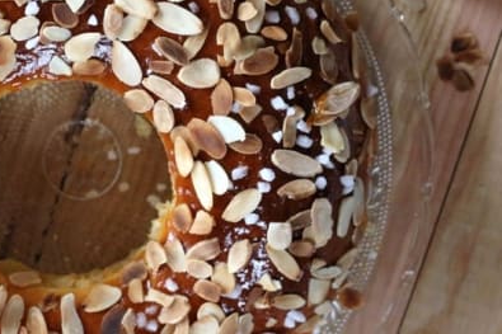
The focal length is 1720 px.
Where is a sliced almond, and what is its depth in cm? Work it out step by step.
Position in the image: (177, 19)
Edges: (155, 13), (202, 28)
Apparent span = sqrt((202 - 155)^2 + (28 - 13)^2) = 49 px
Real span ≈ 2.0 cm
Distance from the camera = focal length * real span / apparent span = 1720 * 2.0 / 49 = 70.2 cm
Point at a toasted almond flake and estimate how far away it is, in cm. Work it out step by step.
Position in the image: (295, 163)
Edges: (271, 156), (320, 172)
Apparent span = sqrt((320 - 271)^2 + (172 - 156)^2) = 52 px
Real span ≈ 2.1 cm
Distance from the camera = focal length * real span / apparent span = 1720 * 2.1 / 52 = 69.5 cm
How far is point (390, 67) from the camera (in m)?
0.761
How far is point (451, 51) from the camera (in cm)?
78.3
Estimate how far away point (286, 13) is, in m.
0.702
